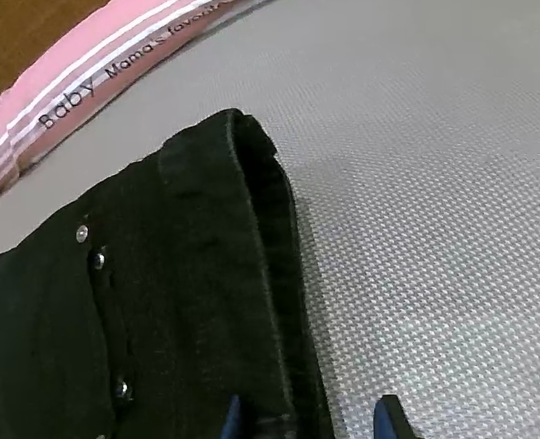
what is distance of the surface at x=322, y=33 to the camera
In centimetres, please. approx. 34 cm
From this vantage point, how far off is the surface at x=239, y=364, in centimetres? approx. 13 cm
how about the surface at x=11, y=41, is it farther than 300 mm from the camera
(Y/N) Y
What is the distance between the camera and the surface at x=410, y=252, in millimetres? approx. 171 mm
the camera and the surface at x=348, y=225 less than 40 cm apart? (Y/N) Y
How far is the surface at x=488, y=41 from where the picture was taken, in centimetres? approx. 24 cm
